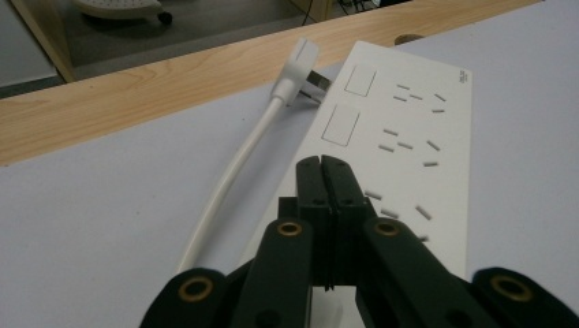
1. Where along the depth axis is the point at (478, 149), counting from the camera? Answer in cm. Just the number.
19.3
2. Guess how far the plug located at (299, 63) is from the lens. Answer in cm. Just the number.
18.3
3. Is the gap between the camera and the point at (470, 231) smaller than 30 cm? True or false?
true
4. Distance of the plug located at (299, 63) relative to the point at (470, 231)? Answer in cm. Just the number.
13.6
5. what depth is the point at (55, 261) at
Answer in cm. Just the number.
13.5
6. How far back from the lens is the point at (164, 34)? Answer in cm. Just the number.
144.8
